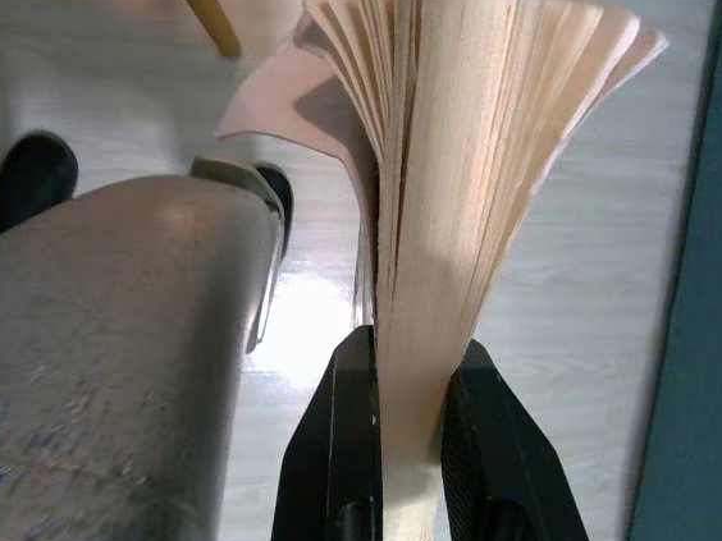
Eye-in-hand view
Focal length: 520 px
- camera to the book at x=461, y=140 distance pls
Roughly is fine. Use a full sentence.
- From where the picture was taken, the book at x=461, y=140 is about 3 in away.
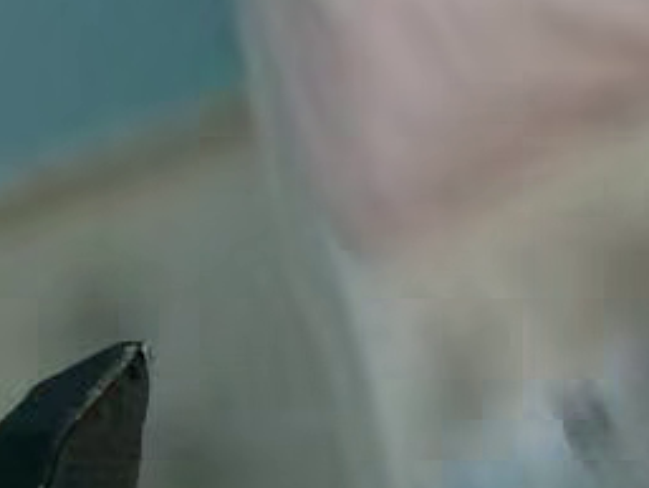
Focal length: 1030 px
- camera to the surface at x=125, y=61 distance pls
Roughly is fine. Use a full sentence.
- From where the picture was taken, the surface at x=125, y=61 is about 35 in away.
